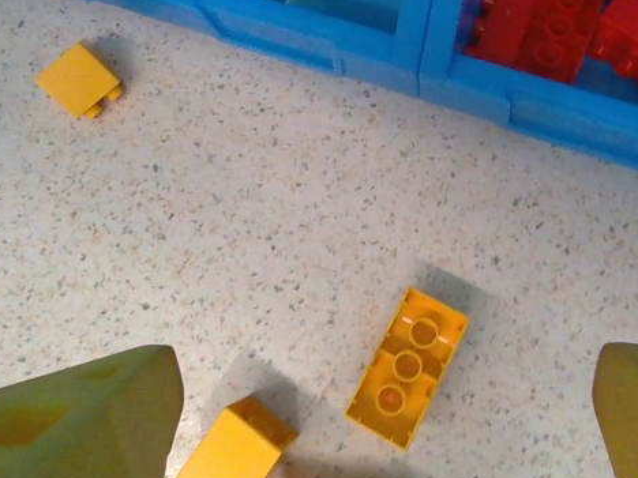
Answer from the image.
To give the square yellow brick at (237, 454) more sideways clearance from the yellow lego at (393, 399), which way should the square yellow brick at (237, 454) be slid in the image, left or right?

left

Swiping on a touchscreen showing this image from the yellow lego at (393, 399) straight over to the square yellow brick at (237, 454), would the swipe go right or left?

left

